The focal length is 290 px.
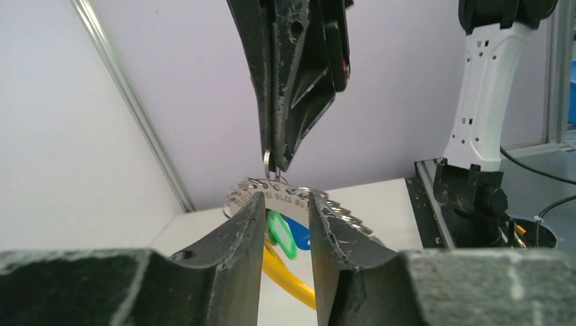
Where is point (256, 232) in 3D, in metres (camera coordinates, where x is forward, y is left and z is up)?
(0.103, 0.012, -0.024)

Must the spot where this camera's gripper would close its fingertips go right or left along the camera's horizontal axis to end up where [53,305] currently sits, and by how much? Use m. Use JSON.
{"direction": "left", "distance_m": 0.022}

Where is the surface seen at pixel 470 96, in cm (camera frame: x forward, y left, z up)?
(40.8, -25.2, 9.7)

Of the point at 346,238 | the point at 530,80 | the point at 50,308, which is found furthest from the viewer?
the point at 530,80

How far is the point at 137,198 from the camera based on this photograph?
815 millimetres

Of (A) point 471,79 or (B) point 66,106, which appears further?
(B) point 66,106

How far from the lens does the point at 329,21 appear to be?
0.192 m

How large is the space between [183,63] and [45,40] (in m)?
0.297

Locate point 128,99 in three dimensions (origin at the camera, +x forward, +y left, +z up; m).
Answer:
(0.841, 0.468, 0.190)

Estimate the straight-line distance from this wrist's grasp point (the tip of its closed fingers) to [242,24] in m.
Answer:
0.107

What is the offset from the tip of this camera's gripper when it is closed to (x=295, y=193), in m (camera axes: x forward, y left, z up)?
(0.014, -0.005, 0.001)

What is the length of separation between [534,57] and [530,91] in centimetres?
7.2

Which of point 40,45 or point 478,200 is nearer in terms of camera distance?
point 478,200

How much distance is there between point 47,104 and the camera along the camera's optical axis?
0.637 metres

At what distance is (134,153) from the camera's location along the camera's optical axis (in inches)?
32.97

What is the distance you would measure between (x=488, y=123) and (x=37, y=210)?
0.812 metres

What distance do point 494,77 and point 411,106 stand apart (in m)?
0.339

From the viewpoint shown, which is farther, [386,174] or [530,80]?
[386,174]

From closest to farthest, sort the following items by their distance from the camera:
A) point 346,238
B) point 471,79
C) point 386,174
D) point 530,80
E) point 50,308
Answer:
point 50,308
point 346,238
point 471,79
point 530,80
point 386,174

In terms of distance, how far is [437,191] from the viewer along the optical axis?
1.493ft

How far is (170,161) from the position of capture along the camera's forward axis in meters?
0.932

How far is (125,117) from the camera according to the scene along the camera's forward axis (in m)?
0.828

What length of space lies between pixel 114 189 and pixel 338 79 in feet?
2.436

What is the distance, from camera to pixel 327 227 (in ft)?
0.315

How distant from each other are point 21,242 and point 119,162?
0.285 metres

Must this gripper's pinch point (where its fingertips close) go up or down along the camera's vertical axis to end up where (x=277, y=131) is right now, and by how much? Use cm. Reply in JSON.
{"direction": "up", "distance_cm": 3.7}

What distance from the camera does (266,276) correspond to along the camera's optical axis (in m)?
0.571
